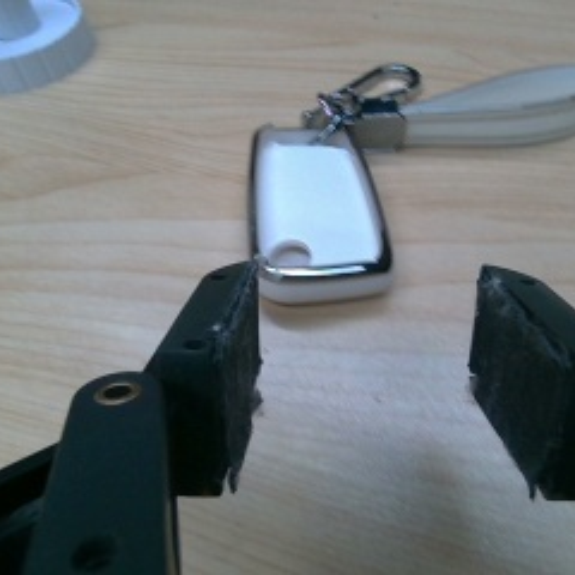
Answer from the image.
Planning a pinch grasp on the white key fob at (x=319, y=238): how wide is it?
3.8 centimetres.
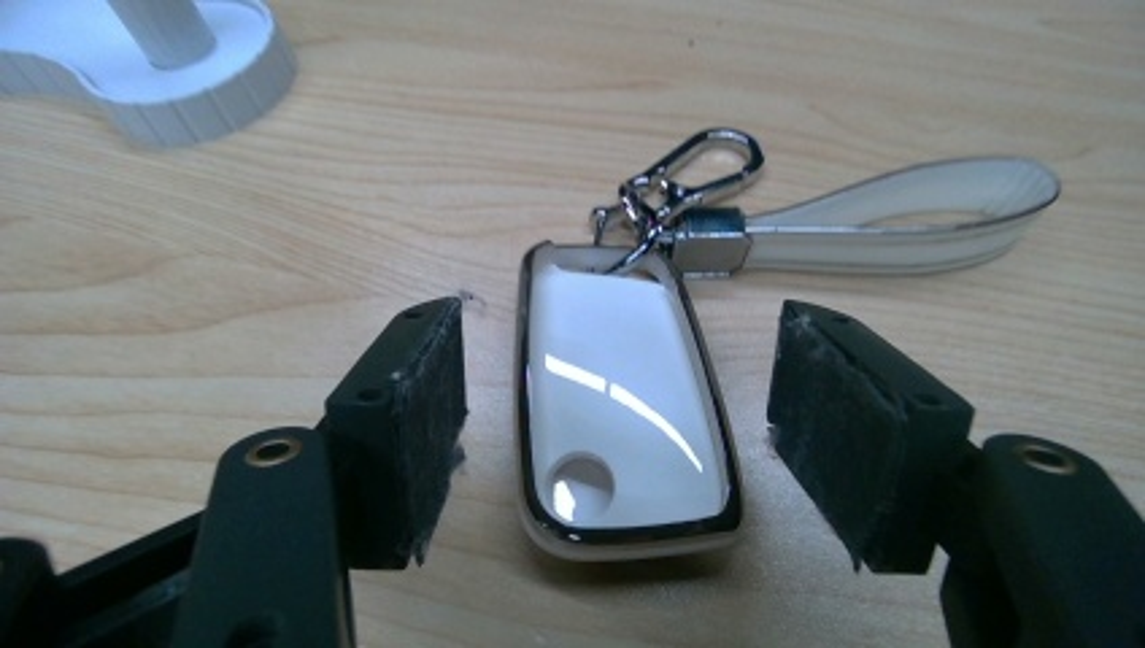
Planning a pinch grasp on the key fob: how wide is it?
3.9 centimetres.
